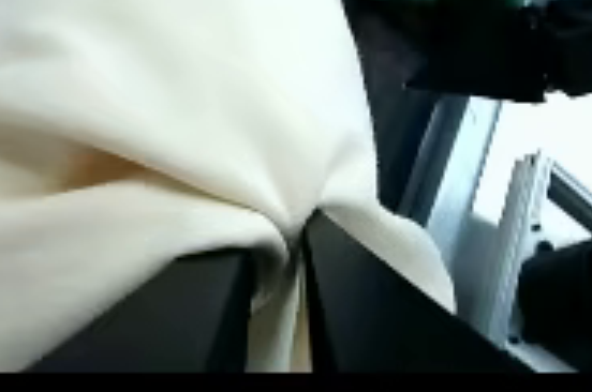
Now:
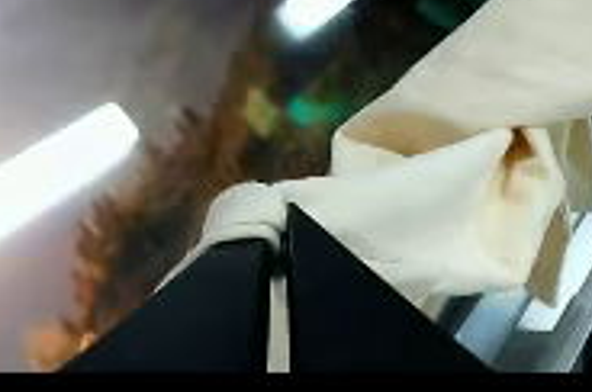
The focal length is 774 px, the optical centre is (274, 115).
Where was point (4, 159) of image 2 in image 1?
out of view
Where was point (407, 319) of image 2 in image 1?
on the gripper
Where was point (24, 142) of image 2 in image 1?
out of view
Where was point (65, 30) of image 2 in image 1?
out of view
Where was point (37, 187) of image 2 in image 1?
out of view
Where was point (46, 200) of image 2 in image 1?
out of view
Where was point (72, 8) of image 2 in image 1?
out of view
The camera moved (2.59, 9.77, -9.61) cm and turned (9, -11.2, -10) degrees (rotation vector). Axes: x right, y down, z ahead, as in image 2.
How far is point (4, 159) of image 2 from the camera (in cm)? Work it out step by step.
Match in image 1: out of view, so can't triangulate
Estimated depth ≈ 53.5 cm
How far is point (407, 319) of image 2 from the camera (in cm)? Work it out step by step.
Match in image 1: it moves with the camera, so can't triangulate
Estimated depth ≈ 12.1 cm
